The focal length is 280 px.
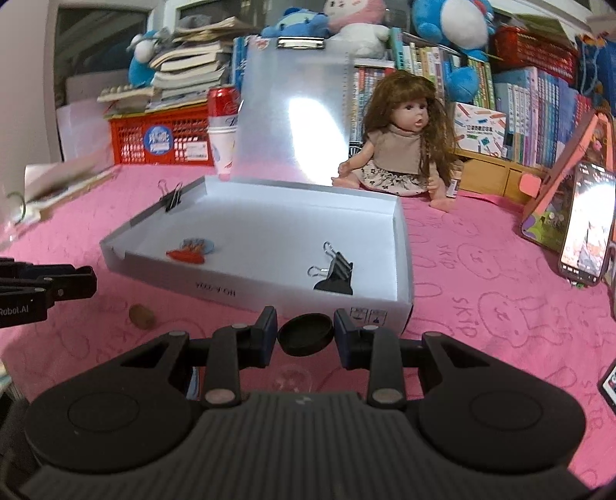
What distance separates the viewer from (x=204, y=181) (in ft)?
1.43

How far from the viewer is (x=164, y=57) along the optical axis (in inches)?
19.86

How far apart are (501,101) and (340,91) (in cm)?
36.0

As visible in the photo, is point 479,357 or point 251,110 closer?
point 479,357

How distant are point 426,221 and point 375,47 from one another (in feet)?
1.31

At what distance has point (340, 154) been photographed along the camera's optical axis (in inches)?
20.49

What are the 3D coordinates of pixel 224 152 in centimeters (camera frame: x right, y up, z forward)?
(-16.3, 18.8, 54.7)

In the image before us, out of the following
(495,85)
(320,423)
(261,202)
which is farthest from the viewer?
(495,85)

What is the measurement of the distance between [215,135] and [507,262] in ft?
1.81

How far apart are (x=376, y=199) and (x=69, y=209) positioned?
54.9 centimetres

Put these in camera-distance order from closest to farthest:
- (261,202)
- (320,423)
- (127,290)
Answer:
(320,423)
(127,290)
(261,202)

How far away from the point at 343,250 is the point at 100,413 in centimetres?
28.6

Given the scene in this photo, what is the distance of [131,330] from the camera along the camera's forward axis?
0.648 ft

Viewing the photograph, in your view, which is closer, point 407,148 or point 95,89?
point 407,148

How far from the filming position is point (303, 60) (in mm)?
499

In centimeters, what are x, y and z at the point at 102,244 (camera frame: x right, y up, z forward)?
(-20.8, 0.0, 24.3)

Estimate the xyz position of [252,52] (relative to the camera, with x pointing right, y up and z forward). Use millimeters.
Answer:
(-109, 404, 498)

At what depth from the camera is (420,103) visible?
41.4 cm

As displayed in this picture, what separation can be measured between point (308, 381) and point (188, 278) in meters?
0.13

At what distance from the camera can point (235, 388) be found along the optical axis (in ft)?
0.19

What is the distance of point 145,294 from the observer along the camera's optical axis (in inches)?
9.34

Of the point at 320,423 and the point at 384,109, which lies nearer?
the point at 320,423

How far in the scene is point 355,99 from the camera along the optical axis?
51.4 cm
